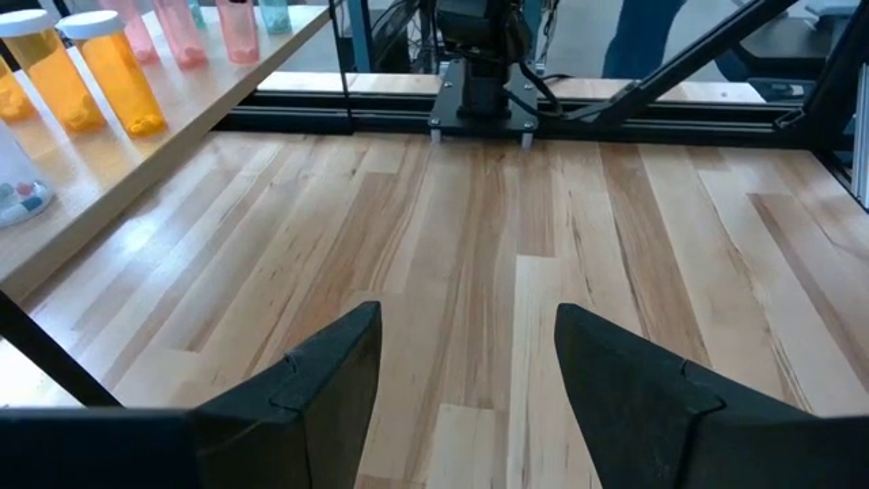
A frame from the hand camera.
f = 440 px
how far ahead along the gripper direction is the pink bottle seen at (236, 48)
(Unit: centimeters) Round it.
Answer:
29 centimeters.
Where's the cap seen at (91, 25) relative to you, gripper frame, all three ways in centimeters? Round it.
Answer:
19 centimeters to the left, 9 centimeters up and 15 centimeters forward.
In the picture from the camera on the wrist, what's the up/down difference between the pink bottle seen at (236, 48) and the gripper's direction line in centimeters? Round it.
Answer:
9 centimeters up.
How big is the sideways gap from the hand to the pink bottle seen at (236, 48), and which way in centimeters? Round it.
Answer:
17 centimeters to the left.
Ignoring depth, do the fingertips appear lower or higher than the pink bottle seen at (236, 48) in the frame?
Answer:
Lower.
